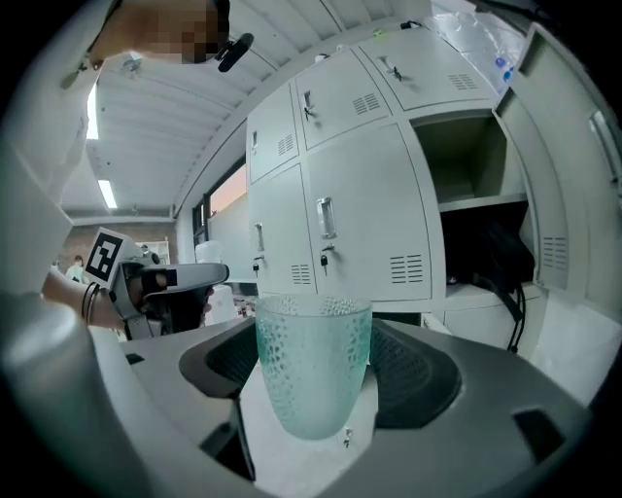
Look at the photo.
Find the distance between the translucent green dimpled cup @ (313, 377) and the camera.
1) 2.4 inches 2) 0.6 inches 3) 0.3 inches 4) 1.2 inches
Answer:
1
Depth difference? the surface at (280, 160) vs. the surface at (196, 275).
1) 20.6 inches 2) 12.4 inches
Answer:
2
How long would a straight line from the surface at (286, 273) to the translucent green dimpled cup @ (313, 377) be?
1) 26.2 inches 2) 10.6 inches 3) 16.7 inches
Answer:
3
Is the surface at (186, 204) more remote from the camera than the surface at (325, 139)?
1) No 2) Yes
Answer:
2
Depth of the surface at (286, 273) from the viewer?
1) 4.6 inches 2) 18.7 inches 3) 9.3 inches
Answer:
2
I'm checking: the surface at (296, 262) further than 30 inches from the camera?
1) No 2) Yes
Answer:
1
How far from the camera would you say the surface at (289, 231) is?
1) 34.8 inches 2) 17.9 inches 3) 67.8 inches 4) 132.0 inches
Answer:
2
